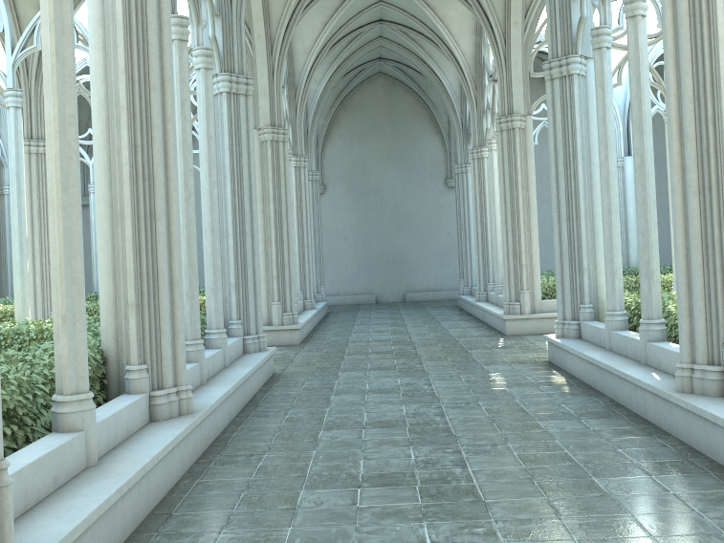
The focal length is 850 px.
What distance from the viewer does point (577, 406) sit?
8.31m

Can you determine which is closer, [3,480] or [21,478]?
[3,480]

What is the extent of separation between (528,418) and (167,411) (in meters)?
3.28

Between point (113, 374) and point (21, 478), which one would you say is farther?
point (113, 374)

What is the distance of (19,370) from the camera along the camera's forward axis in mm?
5668

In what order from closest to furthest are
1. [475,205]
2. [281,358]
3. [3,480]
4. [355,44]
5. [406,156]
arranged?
1. [3,480]
2. [281,358]
3. [475,205]
4. [355,44]
5. [406,156]

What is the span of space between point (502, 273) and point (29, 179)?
32.9 feet

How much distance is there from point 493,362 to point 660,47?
1603cm

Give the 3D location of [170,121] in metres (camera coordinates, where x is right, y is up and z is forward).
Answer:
(-1.54, 1.21, 6.80)

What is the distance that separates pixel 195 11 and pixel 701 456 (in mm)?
7048

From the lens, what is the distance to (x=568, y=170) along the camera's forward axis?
11.2 m

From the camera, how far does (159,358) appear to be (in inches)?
264

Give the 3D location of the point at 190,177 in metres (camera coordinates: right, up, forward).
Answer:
(-1.72, 0.95, 8.49)

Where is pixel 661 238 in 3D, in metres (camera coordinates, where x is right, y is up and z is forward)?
(10.05, 1.11, 28.49)

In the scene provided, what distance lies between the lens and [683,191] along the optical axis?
6.74 m

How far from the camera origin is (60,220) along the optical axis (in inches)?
201

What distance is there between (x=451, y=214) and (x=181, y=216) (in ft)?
68.1

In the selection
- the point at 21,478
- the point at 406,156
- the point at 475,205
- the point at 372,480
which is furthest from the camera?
the point at 406,156

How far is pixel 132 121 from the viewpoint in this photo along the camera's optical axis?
6.55m

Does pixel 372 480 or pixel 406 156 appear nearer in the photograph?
pixel 372 480

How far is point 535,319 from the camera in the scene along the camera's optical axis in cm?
1564

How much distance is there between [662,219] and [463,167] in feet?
28.5

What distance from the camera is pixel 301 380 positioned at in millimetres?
10969
